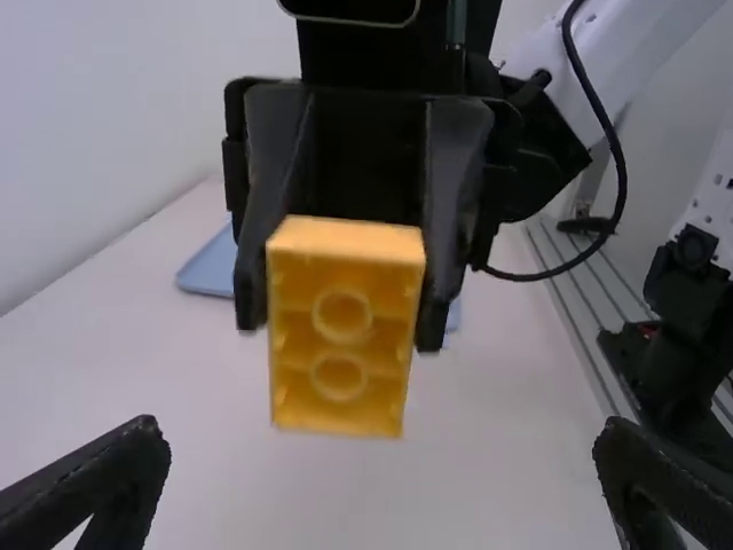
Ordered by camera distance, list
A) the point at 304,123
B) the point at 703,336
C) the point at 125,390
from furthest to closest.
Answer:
the point at 125,390, the point at 703,336, the point at 304,123

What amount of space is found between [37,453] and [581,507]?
17.60 inches

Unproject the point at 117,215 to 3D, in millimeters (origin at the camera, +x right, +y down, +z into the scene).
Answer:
(-409, -100, 701)

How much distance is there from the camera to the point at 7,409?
1.274 ft

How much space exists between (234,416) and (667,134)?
79.0cm

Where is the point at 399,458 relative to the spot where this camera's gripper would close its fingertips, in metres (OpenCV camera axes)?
(0.019, 0.124, 0.298)

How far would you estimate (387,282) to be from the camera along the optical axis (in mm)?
86

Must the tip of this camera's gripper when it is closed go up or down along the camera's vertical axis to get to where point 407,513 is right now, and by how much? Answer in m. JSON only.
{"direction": "down", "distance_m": 0.149}

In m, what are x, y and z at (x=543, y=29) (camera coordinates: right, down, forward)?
(0.096, -0.143, 0.253)

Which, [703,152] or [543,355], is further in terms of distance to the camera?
[703,152]

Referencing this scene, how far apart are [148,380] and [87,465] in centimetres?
41.2

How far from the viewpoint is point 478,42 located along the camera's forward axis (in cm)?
21.1

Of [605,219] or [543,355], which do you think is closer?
[543,355]

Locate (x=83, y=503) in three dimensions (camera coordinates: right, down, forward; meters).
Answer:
(-0.046, 0.035, 0.070)

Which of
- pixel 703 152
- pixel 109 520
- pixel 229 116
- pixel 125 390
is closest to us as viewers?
pixel 109 520

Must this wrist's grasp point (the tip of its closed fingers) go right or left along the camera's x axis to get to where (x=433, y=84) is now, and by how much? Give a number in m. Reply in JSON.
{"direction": "right", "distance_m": 0.021}

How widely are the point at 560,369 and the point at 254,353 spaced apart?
1.168ft

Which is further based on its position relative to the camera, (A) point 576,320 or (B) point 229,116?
(A) point 576,320

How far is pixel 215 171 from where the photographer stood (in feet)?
3.302

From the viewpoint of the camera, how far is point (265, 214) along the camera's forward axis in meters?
0.098

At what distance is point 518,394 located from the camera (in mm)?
483

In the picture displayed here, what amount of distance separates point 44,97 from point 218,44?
1.338 ft

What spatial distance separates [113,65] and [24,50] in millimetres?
151

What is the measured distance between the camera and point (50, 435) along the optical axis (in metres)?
0.370

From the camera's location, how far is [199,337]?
19.78 inches

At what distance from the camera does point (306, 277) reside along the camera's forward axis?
8.7cm

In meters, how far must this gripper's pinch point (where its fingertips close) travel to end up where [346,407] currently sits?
0.010
